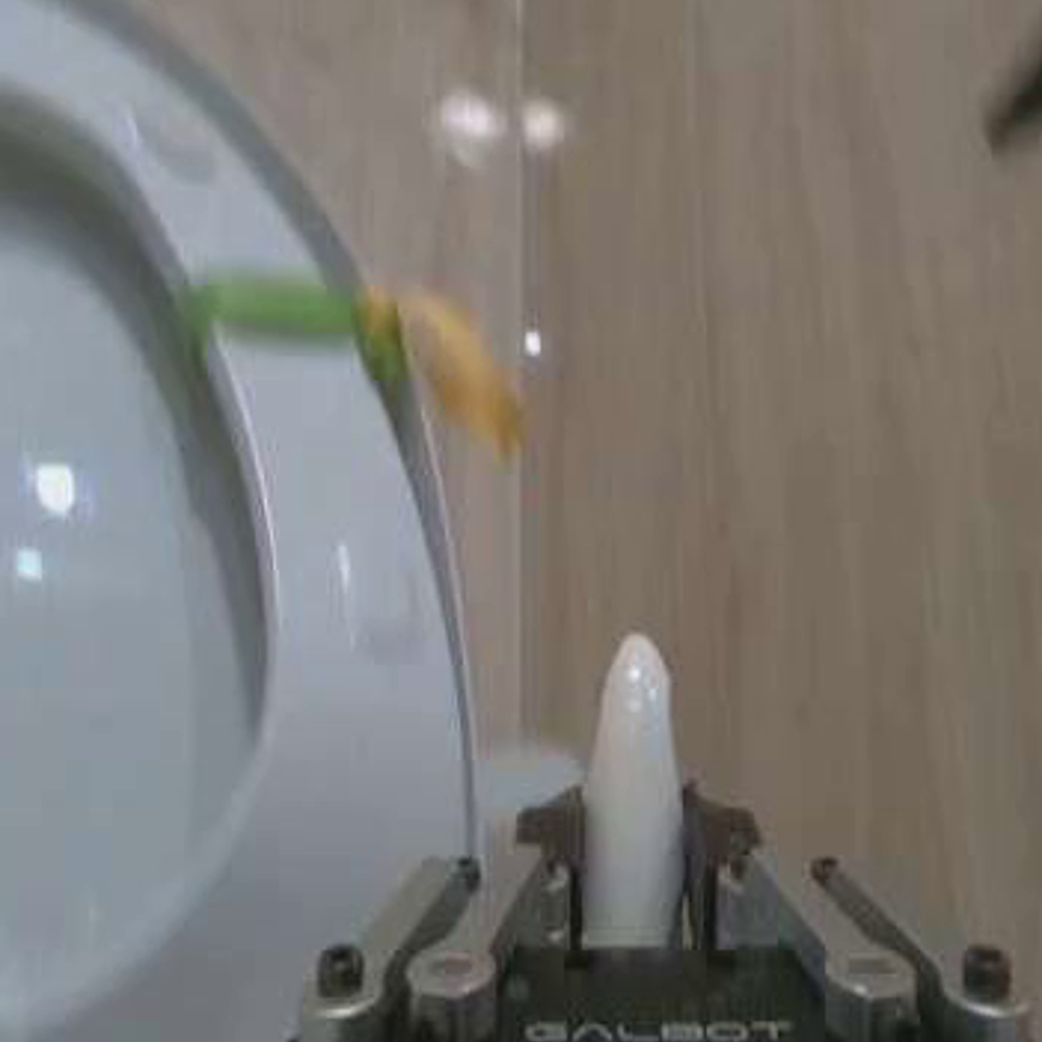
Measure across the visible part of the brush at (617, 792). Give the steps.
True span ≈ 1.9 cm
Endpoints: (583, 792), (681, 792)
Apparent span = 681 - 583 = 98 px
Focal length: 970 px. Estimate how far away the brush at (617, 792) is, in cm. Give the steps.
Depth = focal length × true span / apparent span = 970 × 1.9 / 98 = 18.8 cm
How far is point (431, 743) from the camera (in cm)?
40.8
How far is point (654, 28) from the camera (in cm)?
90.6
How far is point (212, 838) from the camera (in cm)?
34.5
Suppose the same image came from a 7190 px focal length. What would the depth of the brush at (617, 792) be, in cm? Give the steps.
Depth = focal length × true span / apparent span = 7190 × 1.9 / 98 = 139.4 cm
